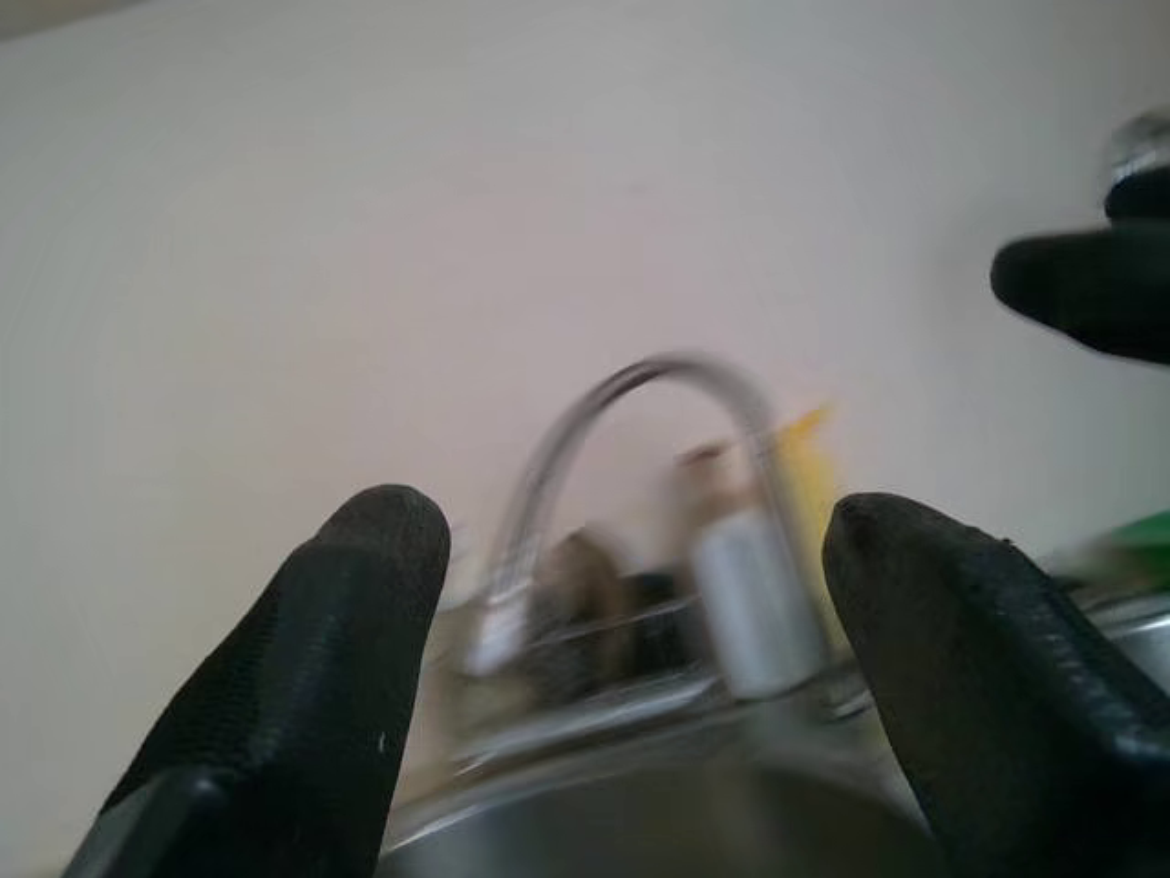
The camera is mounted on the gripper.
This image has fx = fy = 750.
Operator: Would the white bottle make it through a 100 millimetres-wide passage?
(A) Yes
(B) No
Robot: A
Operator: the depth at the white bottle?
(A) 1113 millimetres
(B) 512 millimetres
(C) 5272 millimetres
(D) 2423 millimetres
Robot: B
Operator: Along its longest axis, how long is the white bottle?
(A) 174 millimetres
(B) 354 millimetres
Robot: A
